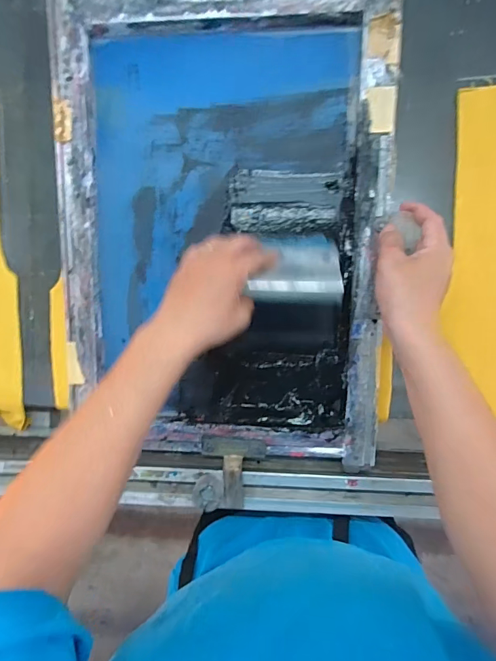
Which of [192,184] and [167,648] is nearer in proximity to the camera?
[167,648]

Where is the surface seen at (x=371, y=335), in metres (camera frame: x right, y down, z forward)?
(0.150, 0.007, 0.506)

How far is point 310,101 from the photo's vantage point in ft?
1.690

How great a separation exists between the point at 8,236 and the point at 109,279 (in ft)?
0.521

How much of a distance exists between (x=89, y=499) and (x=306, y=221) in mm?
393

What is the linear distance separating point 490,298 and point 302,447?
0.311 m

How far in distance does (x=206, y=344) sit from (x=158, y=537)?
1.241 meters

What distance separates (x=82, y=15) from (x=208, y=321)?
41.1 centimetres

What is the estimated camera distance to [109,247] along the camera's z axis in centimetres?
55.3

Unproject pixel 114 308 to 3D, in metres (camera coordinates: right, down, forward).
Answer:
(-0.177, -0.027, 0.551)

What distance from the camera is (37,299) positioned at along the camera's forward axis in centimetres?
57.7

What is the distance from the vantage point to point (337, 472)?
1.753ft

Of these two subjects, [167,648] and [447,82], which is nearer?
[167,648]

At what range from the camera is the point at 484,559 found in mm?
301

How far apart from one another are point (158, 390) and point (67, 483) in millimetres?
102

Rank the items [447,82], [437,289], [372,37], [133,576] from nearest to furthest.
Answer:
[437,289], [372,37], [447,82], [133,576]

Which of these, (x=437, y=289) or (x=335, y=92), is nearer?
(x=437, y=289)

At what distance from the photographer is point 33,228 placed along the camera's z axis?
0.576 m

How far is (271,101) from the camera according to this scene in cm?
52.2

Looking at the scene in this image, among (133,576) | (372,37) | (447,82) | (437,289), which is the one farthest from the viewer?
(133,576)

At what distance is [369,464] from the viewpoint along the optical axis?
51.7 cm

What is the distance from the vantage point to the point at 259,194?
527 mm

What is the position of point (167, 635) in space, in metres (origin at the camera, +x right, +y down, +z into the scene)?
(-0.062, 0.234, 0.299)
